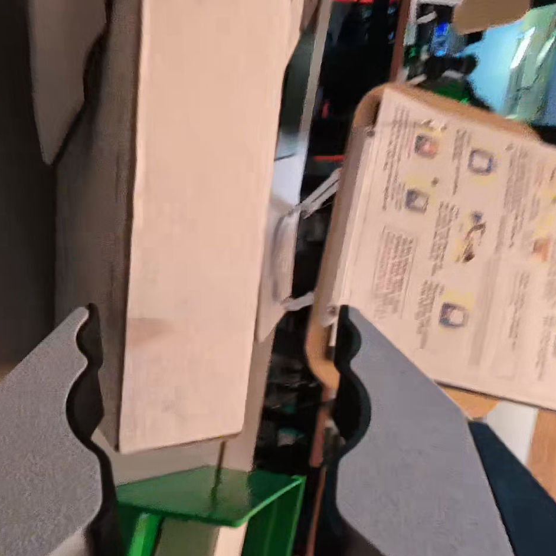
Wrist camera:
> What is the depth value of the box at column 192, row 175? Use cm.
approximately 15.0 cm
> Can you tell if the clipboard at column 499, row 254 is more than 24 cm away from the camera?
yes
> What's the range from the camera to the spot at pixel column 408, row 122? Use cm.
approximately 57.2 cm
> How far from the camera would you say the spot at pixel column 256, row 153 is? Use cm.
approximately 16.5 cm
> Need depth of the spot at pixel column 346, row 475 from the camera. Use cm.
approximately 7.6 cm
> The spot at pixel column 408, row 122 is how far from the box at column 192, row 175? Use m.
approximately 0.470 m
